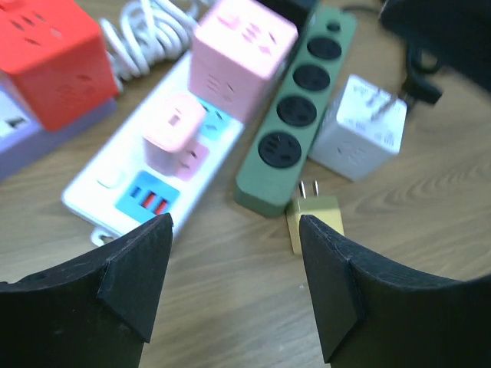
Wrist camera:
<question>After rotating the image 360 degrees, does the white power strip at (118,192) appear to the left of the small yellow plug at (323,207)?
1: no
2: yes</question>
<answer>2</answer>
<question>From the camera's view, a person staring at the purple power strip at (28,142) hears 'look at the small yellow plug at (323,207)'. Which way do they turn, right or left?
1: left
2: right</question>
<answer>2</answer>
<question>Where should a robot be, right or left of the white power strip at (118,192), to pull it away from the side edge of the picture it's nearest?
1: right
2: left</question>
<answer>1</answer>
